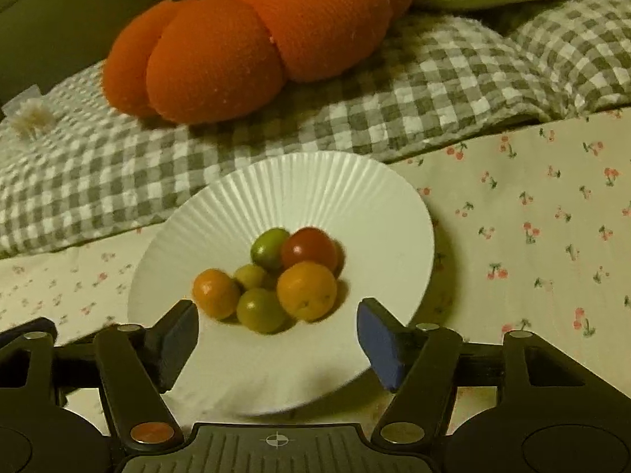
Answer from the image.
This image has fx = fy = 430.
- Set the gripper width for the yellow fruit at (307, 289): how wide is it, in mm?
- Around 36 mm.
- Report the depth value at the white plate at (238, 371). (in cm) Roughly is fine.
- Around 24 cm.
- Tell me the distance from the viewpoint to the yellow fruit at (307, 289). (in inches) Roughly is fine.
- Around 10 in.
